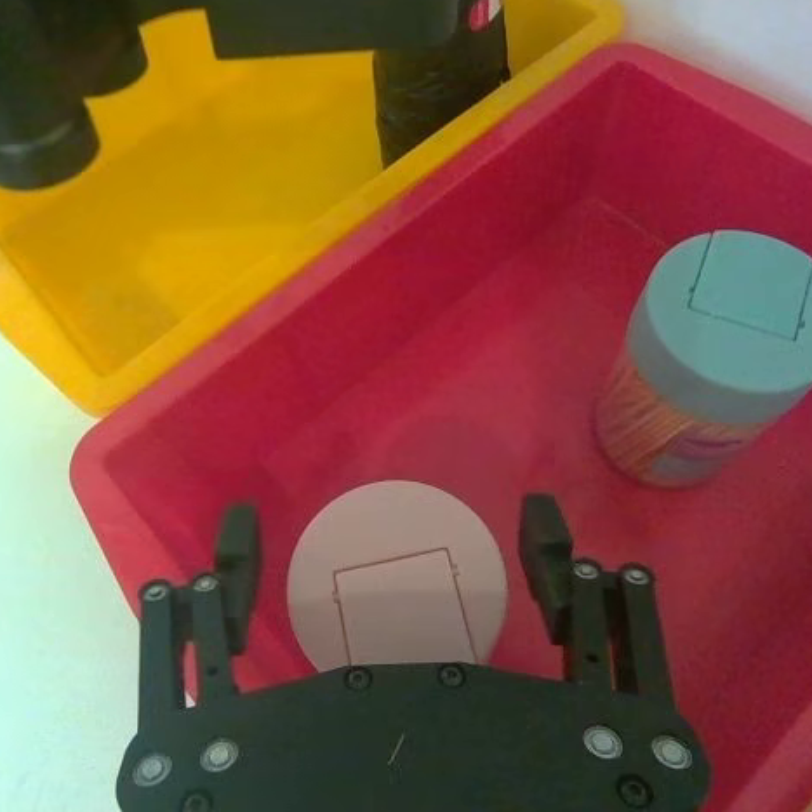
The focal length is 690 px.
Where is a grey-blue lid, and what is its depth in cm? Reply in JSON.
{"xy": [739, 320], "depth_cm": 17.2}
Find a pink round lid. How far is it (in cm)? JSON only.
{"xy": [397, 581], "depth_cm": 15.3}
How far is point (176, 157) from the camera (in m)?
0.333
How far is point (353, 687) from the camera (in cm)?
11.0
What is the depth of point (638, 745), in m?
0.100
